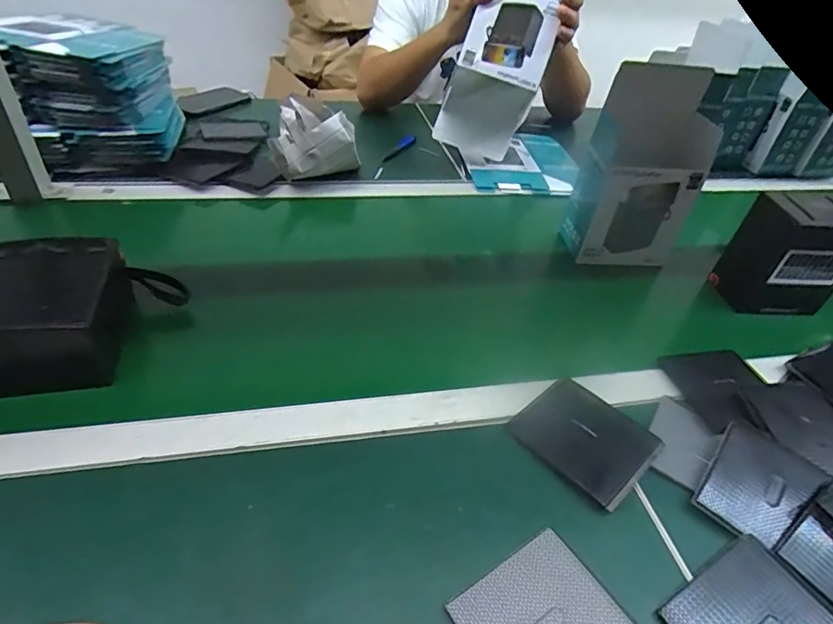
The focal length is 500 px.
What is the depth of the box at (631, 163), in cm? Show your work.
Edges: (681, 65), (611, 265)
Real size ≈ 28.3 cm
Size in the image = √((681 - 611)² + (265 - 65)²) = 212 px
Distance = focal length × real size / size in the image = 500 × 28.3 / 212 = 66.7 cm
